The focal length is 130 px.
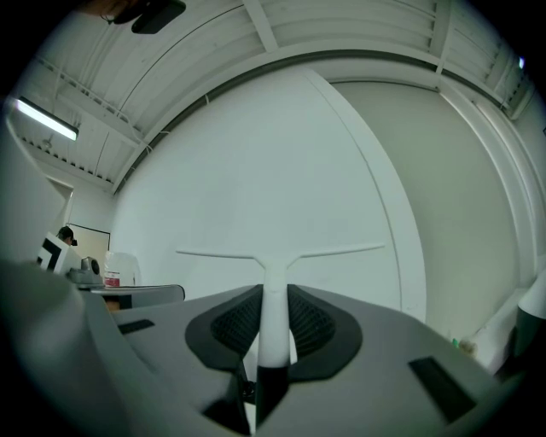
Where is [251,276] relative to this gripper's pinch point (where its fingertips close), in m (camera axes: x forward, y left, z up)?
(0.278, 0.071, -0.128)

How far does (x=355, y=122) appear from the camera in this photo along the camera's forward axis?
389mm

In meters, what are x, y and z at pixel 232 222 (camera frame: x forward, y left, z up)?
(0.456, 0.159, -0.011)

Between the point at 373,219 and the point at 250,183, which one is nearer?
the point at 373,219

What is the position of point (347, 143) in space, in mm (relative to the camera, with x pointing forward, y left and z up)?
(382, -255, 269)

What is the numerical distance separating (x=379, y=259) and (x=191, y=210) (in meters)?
0.75

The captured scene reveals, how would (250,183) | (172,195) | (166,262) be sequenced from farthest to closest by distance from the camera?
1. (172,195)
2. (166,262)
3. (250,183)

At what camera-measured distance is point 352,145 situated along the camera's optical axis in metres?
0.37

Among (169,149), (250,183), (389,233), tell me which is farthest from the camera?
(169,149)

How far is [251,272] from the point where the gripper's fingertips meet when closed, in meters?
0.31

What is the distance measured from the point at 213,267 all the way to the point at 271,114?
758mm

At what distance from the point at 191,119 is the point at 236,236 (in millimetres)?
1402

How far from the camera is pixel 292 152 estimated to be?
446 mm

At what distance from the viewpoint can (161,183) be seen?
0.78m

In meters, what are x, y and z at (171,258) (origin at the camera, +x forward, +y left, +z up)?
(0.534, 0.531, -0.199)

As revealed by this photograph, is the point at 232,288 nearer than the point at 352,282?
No

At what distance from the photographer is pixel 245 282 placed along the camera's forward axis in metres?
0.39

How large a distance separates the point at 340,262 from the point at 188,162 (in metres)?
0.95

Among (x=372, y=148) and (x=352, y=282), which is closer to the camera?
(x=352, y=282)

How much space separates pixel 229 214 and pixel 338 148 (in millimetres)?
467

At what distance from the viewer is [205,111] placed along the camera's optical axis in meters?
0.89

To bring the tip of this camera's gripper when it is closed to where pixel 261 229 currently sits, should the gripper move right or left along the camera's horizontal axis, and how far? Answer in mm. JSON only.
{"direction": "left", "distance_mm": 40}

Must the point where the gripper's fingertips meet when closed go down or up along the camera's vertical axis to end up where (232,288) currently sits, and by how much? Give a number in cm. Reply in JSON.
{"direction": "down", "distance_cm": 18.3}

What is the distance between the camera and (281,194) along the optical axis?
418 mm

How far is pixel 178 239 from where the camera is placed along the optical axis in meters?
0.54

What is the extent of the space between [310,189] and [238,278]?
14.66 inches

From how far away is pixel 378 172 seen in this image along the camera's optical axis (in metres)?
0.32
